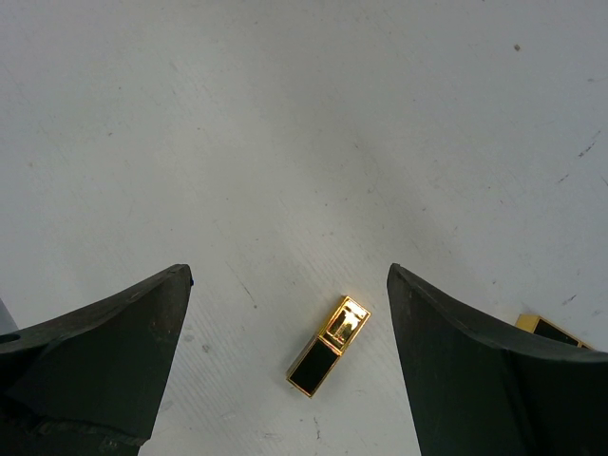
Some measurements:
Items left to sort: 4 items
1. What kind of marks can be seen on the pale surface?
Dark scuffs and specks
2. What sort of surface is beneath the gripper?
A flat, pale grey surface
3. Say whether the point at (488, 244) sits closer to the lens than the black-gold tube @ (328, 357) does. Reply YES or NO.
NO
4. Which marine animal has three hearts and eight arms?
Octopus
5. Between the black-gold tube @ (328, 357) and the point at (347, 291), what's the distance? Answer in a sentence.
That's roughly 2.2 inches.
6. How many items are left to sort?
4 items
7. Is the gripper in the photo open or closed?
Open
8. Who's farther from the camera here, the point at (522, 427) or the point at (307, 137)? Answer in a sentence.
That's the point at (307, 137).
9. From where this photo was taken, how far away is the point at (170, 72)? Tell me briefly.
Maybe 12.4 inches.
